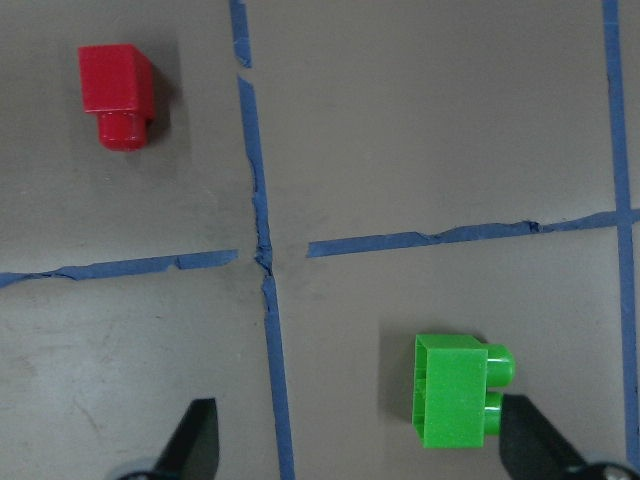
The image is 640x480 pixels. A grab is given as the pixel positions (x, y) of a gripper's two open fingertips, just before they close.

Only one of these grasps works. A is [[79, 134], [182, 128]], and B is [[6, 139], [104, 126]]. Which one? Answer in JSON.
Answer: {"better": "A", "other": "finger_hits_object"}

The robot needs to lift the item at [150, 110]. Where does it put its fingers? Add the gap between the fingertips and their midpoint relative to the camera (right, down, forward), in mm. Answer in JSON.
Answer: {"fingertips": [[79, 109], [178, 93]], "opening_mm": 62, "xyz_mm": [-119, -86, 287]}

